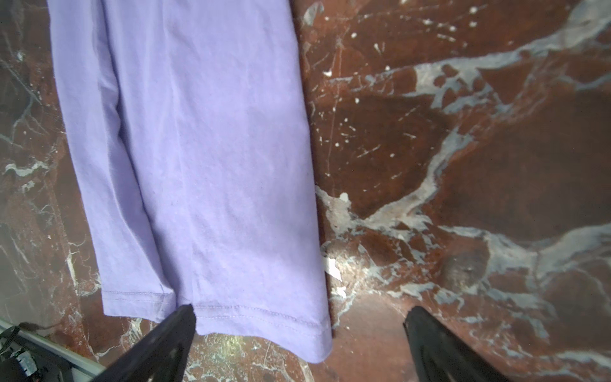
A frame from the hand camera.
How far forward until the jaws are level with the cloth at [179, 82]? Report lengths in inches.
=> 4.2
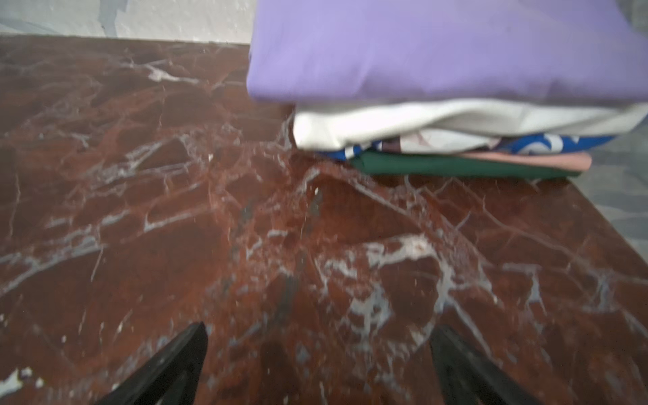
How far forward until the jaws are level with the cloth at [543, 51]? Report lengths in inches.
=> 3.1
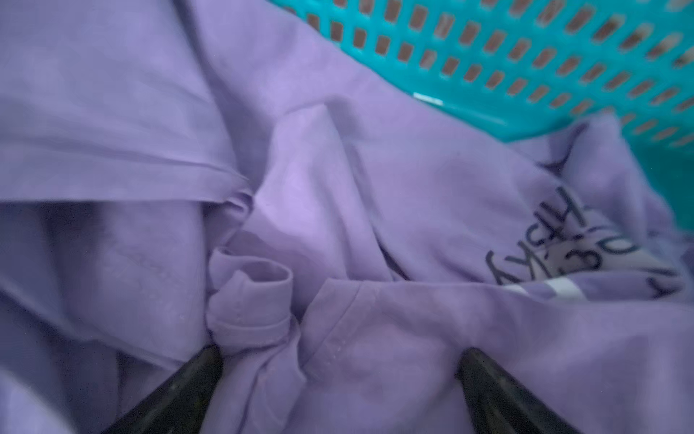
How far forward until the jaws are level with the cloth at [172, 110]? Report lengths in inches.
=> 1.5
